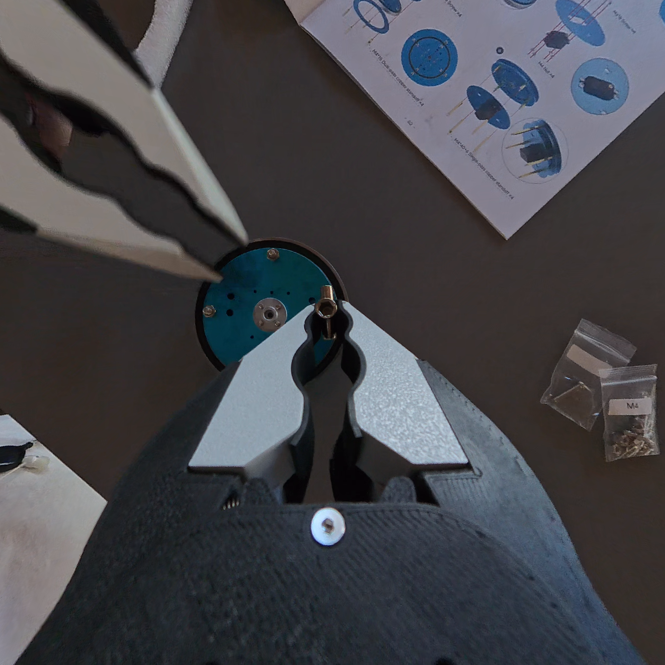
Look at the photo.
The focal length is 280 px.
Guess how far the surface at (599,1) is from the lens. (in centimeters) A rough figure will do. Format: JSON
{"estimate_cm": 20}
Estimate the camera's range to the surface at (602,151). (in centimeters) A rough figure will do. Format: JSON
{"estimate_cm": 19}
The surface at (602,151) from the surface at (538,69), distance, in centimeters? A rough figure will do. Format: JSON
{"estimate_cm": 7}
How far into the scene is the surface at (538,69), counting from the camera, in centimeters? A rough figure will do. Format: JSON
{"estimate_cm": 20}
